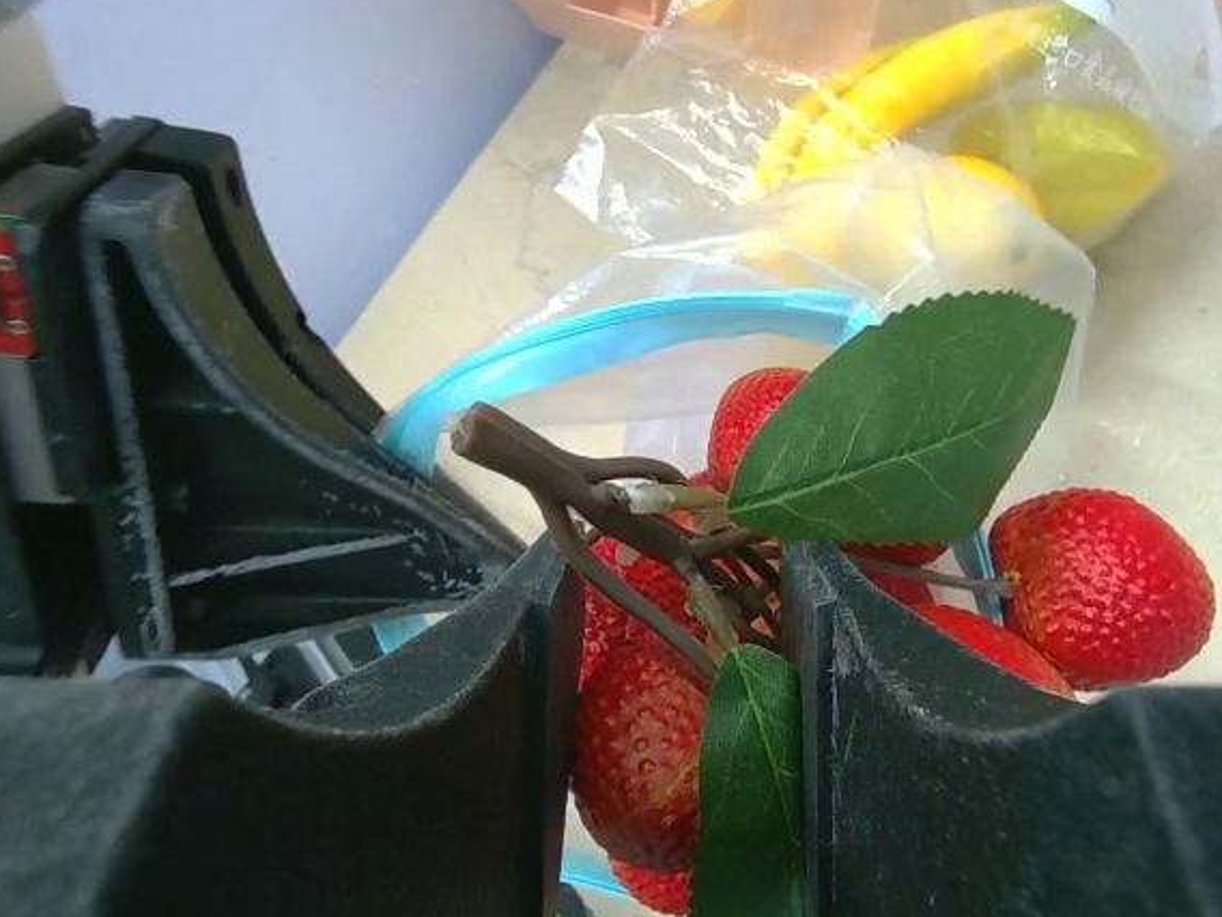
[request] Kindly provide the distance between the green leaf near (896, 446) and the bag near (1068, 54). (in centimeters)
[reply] roughly 23.5 cm
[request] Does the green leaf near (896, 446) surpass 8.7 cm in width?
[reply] no
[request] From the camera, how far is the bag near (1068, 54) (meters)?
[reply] roughly 0.291 m
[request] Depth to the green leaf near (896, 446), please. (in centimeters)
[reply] roughly 12.8 cm
